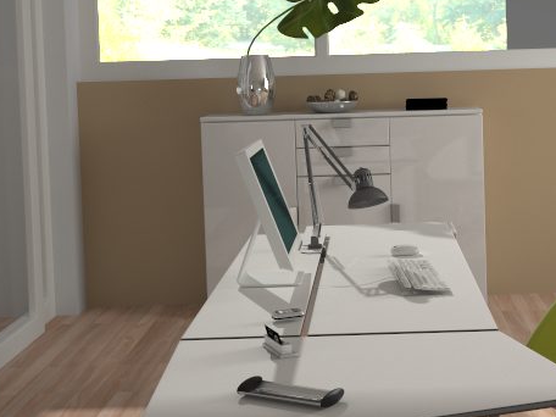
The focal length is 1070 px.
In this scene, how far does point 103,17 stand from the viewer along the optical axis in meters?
6.28

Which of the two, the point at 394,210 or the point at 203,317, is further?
the point at 394,210

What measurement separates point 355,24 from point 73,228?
1.97 metres

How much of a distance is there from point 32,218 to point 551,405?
3.99 meters

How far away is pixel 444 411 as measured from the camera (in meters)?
2.11

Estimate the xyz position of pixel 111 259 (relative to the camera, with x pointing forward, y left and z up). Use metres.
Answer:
(6.36, 0.95, -0.28)

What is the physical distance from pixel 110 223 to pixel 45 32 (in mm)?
1152

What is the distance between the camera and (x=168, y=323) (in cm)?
591

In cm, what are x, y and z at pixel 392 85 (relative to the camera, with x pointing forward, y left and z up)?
(608, -65, 70)

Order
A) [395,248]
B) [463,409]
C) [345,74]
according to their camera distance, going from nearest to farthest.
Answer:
[463,409] < [395,248] < [345,74]

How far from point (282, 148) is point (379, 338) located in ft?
10.5

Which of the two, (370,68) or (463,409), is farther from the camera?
(370,68)

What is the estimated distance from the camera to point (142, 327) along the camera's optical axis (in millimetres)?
5858

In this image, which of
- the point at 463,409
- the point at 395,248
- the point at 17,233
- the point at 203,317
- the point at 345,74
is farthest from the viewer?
the point at 345,74

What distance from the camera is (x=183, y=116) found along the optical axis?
6.21 m

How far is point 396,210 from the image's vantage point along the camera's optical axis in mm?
5766

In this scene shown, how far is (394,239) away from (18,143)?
7.56ft

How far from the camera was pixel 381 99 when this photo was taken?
610 cm

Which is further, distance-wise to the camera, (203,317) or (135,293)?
(135,293)

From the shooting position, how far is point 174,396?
230cm

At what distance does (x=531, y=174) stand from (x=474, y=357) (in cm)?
380

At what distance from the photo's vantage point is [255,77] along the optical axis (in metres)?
5.81

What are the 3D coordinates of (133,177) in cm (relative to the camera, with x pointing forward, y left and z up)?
(628, 83, 19)
